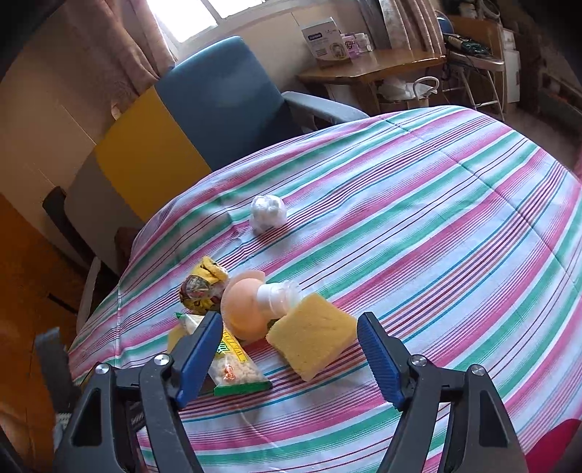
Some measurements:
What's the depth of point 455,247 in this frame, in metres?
around 0.181 m
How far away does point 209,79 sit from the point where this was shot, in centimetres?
around 57.6 cm
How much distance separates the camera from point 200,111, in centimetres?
around 63.3 cm
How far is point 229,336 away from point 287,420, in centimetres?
around 10.1 cm
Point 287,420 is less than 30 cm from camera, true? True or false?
true
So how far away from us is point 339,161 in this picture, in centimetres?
around 32.4 cm
